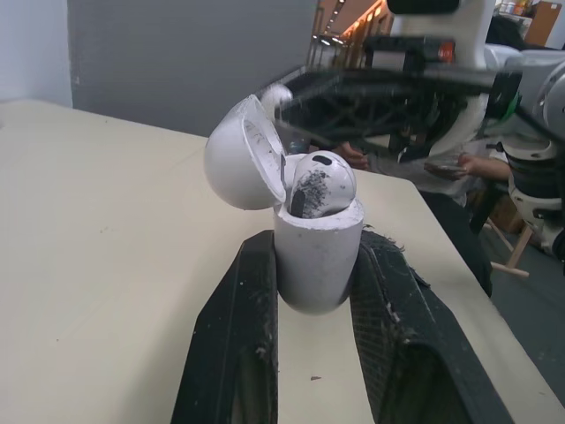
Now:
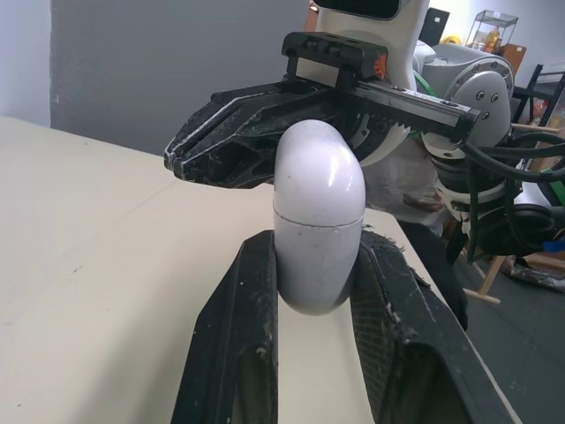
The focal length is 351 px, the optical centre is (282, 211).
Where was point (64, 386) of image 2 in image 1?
[94, 331]
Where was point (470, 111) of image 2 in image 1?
moved
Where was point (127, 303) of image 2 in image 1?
[149, 261]
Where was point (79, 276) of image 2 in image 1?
[104, 239]
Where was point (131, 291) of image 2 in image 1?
[152, 251]
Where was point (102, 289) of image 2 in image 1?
[126, 249]
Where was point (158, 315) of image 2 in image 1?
[179, 272]
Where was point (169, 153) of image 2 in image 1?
moved
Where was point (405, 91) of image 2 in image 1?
moved
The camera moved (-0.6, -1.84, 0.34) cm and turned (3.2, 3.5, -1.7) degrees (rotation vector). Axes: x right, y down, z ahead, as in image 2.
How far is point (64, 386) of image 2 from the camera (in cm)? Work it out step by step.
Same point in image 1: (94, 331)
Lens distortion: small
Without the rotation = (94, 331) rotated by (-3.2, -3.5, 1.7) degrees = (57, 352)
Shift in y = 352 - 386 = -34 px
Pixels from centre = 352 - 211 = 141 px
Depth = (focal length × move down - pixels from centre × move ahead) / shift = (351 × (-1.84) - 141 × 0.34) / (-34) = (-645.84 - 47.94) / (-34) = -693.78 / (-34) = 20.4 cm
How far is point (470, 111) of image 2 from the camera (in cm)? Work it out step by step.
Same point in image 1: it moved, so can't triangulate
Depth by eye ≈ 11.4 cm
